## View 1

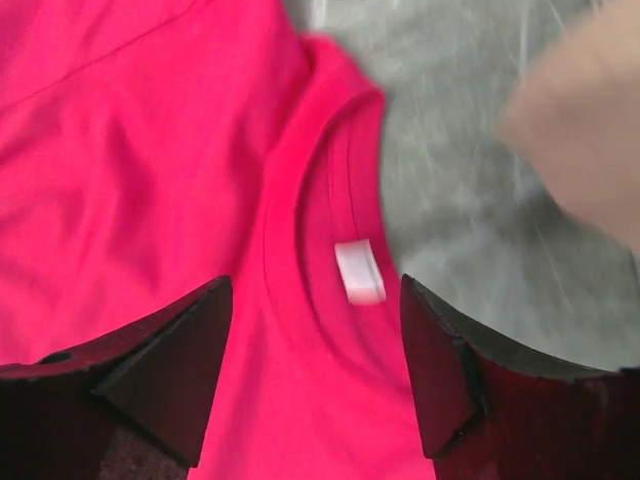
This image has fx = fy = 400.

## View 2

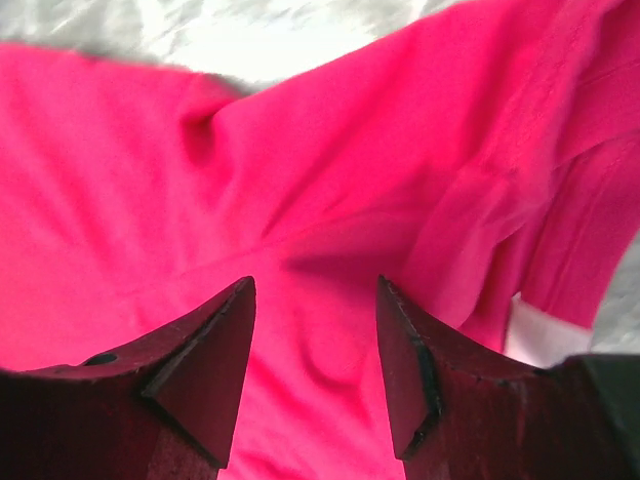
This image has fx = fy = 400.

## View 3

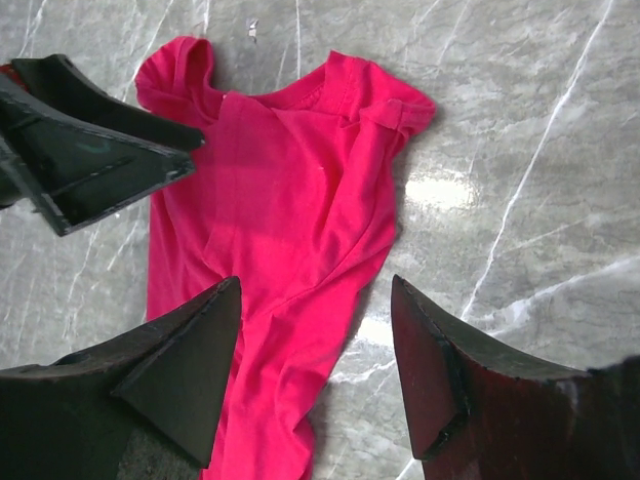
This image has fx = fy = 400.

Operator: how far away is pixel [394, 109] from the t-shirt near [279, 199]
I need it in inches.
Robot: Around 4.4 inches.
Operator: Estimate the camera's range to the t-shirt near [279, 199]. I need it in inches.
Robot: Around 12.1 inches.
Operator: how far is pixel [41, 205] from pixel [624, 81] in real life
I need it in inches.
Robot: Around 12.6 inches.
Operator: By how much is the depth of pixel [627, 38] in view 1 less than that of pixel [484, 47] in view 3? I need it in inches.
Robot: 4.9 inches.
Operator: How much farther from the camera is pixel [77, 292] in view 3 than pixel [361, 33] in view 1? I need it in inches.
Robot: 11.3 inches.
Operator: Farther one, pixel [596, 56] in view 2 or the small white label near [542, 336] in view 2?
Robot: The small white label near [542, 336] in view 2.
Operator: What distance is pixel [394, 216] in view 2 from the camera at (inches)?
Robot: Around 5.7 inches.
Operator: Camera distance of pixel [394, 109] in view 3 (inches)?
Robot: Around 9.4 inches.
